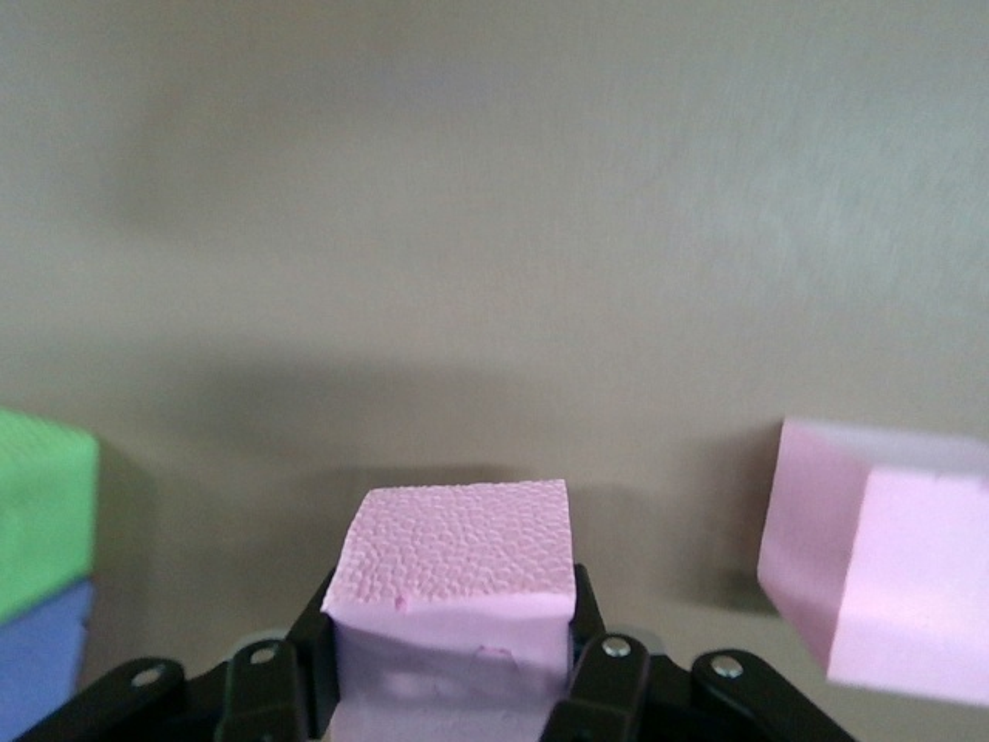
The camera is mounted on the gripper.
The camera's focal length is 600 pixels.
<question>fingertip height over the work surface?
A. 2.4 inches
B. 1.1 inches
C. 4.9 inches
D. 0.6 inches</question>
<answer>A.</answer>
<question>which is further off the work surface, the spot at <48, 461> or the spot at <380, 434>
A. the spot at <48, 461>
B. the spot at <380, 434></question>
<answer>A.</answer>
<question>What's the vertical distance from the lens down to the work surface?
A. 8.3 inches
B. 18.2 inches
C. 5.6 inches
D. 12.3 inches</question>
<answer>A.</answer>
